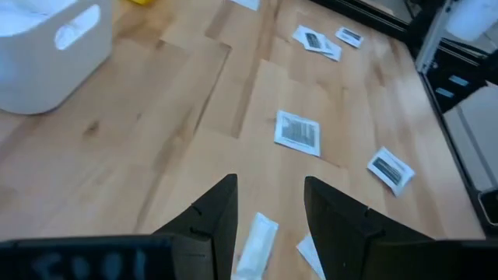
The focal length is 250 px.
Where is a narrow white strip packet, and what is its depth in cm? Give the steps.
Location: (258, 246)
Opposite edges: (244, 245), (269, 254)
Size in the image = sqrt((269 - 244)^2 + (254 - 245)^2) = 27 px
Physical size ≈ 2.2 cm
Depth = focal length * physical size / size in the image = 250 * 2.2 / 27 = 20.4 cm
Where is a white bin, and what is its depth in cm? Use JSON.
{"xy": [56, 50], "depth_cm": 18.8}
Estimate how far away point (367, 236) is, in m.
0.060
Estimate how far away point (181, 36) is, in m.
0.331
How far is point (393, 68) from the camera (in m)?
0.480
